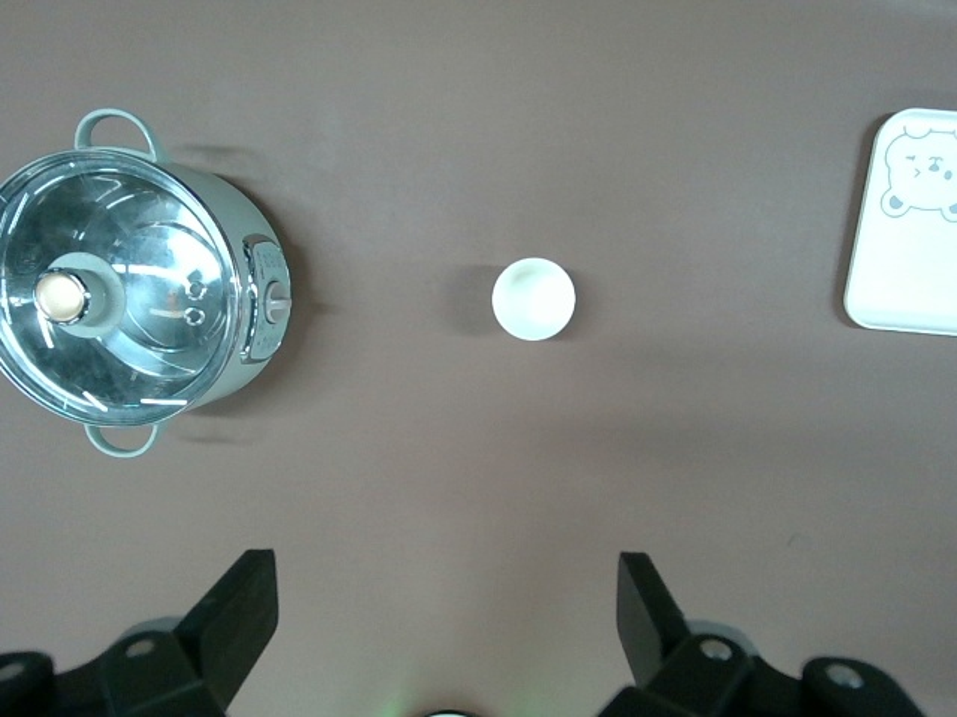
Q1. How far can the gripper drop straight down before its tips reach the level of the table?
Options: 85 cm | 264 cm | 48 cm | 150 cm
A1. 48 cm

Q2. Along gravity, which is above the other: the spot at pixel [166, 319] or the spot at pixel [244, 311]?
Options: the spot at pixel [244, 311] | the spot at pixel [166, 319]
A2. the spot at pixel [244, 311]

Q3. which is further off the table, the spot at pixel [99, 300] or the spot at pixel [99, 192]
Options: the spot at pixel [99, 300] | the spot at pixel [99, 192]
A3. the spot at pixel [99, 300]

